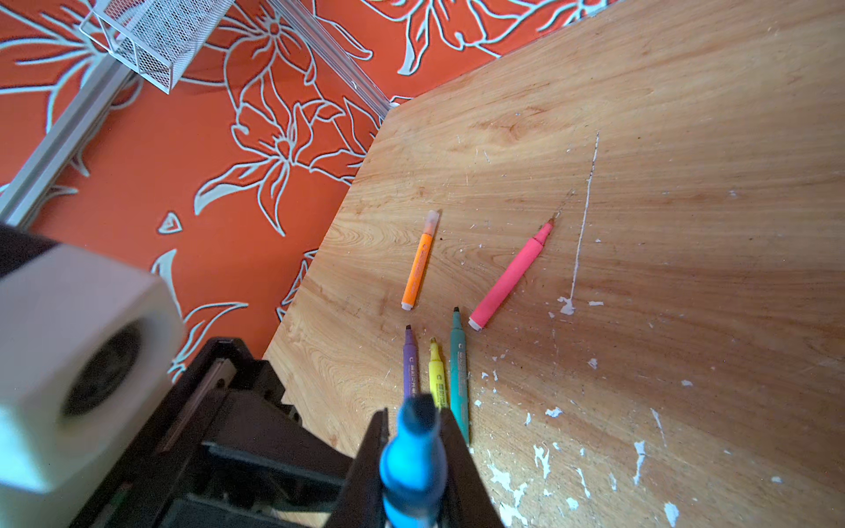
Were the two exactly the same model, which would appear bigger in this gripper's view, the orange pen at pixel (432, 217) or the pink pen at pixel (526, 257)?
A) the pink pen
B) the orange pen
A)
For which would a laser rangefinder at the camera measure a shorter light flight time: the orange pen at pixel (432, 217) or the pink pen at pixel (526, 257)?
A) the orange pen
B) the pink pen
B)
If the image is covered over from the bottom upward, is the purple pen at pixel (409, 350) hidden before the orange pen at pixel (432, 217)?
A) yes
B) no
A)
